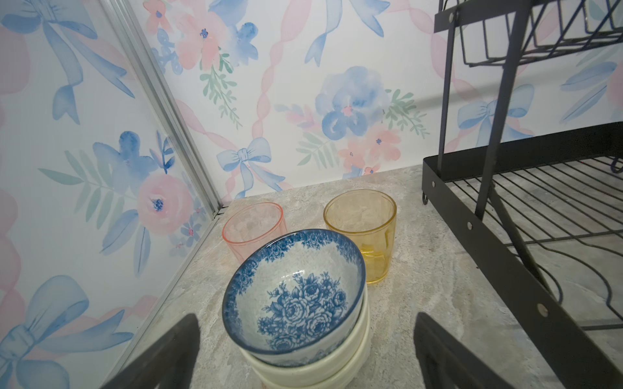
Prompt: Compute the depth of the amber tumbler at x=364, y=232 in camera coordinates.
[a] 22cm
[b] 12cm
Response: [a] 22cm

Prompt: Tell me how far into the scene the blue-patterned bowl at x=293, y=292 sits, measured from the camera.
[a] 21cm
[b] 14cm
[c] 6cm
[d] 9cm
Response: [a] 21cm

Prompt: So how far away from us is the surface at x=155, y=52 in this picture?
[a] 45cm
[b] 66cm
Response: [a] 45cm

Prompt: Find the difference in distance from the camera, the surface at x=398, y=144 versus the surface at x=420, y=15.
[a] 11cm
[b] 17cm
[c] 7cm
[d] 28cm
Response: [a] 11cm

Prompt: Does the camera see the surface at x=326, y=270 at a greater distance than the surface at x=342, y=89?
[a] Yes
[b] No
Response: [b] No

